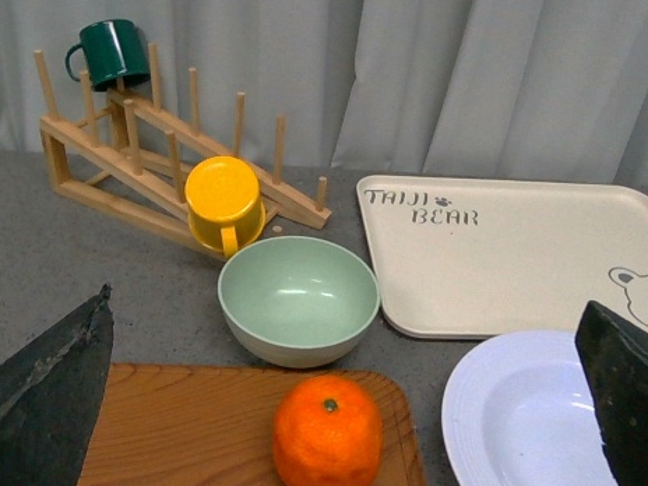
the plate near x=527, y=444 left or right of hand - Right
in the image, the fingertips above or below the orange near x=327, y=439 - Above
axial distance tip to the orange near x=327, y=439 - 14.0 cm
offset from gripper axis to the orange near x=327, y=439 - 1.3 cm to the right; 21.2 cm down
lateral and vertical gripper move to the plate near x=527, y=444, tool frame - 16.8 cm to the right; 28.8 cm down
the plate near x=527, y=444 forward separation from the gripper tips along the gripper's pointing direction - 19.3 cm
